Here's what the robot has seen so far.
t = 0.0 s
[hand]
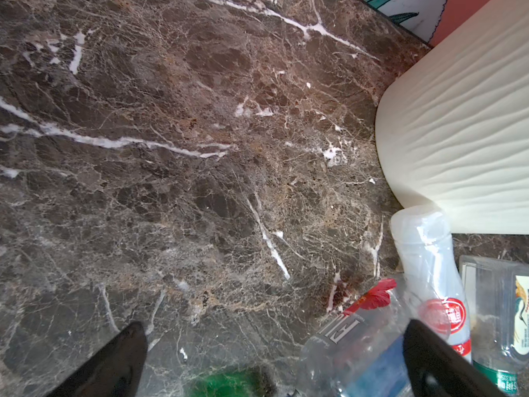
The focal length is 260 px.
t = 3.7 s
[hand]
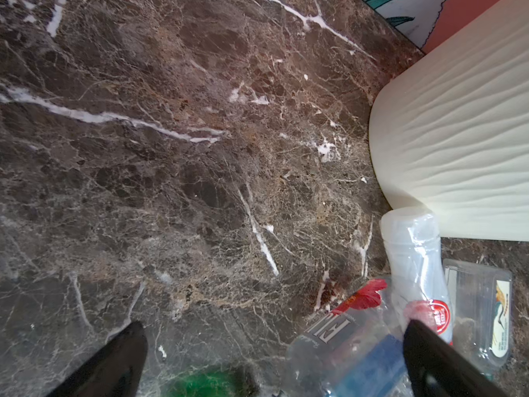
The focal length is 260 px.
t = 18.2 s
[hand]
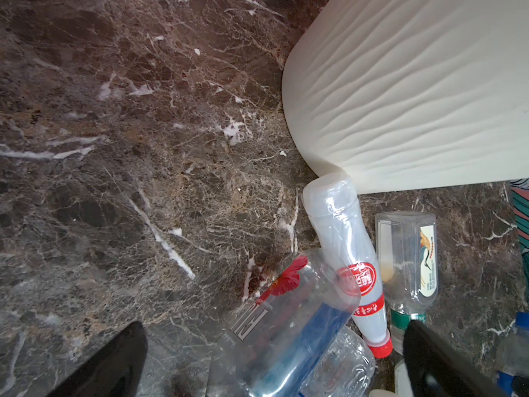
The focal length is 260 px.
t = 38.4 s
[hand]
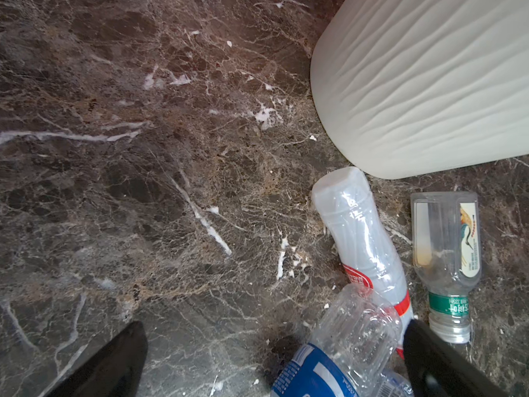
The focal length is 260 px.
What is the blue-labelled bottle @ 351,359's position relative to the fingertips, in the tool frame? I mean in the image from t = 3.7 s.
Head 60 millimetres to the right, 113 millimetres down and 60 millimetres forward.

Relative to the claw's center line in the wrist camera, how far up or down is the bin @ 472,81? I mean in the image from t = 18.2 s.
70 millimetres up.

